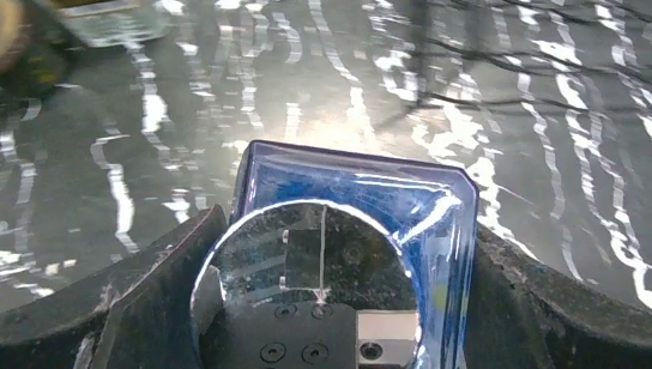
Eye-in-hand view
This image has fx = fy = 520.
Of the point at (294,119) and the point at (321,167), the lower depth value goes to the point at (321,167).
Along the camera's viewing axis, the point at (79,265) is 0.37 m out.
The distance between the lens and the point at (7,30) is 0.28 m.
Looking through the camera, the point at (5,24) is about 0.28 m away.
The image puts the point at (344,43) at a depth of 0.39 m.
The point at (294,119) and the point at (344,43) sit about 0.07 m from each other.
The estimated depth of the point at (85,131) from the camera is 0.37 m.
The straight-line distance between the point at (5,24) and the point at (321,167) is 0.24 m.
